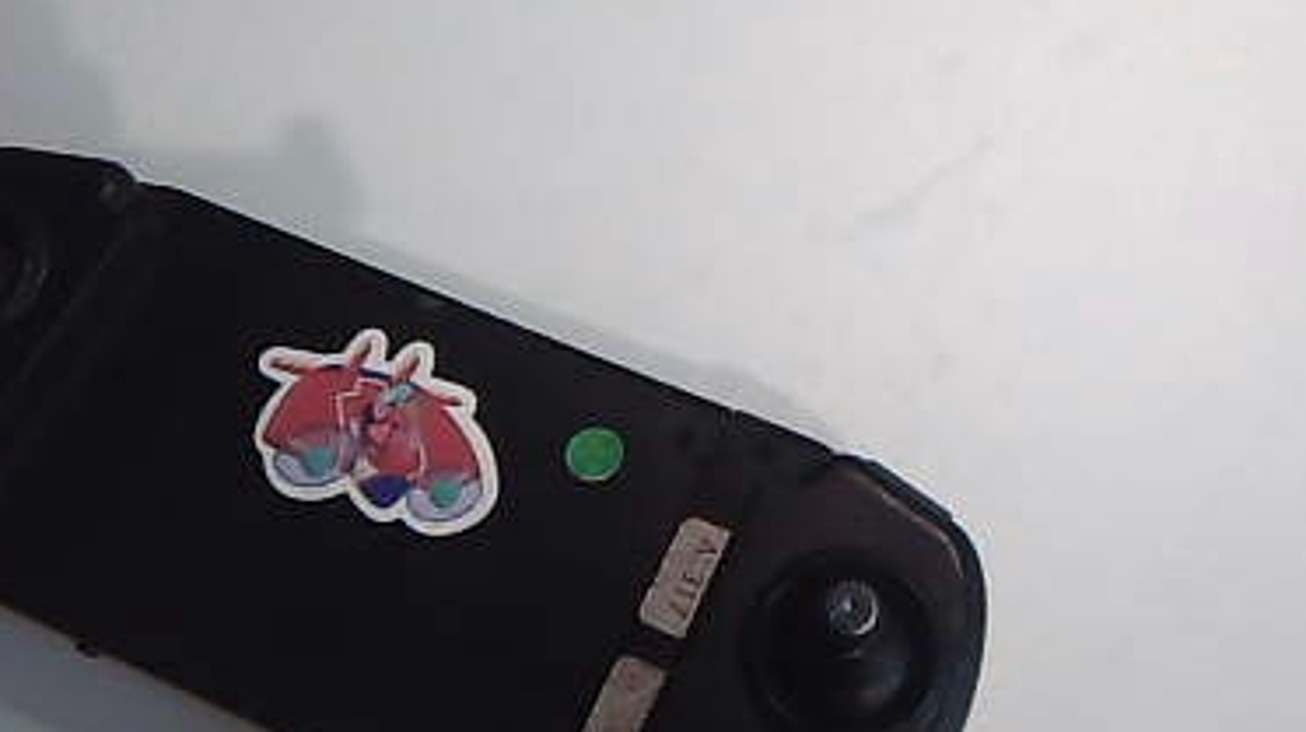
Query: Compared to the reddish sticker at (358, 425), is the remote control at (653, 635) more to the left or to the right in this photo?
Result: right
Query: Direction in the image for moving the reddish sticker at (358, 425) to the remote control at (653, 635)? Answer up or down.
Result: down
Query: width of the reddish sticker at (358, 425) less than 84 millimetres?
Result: Yes.
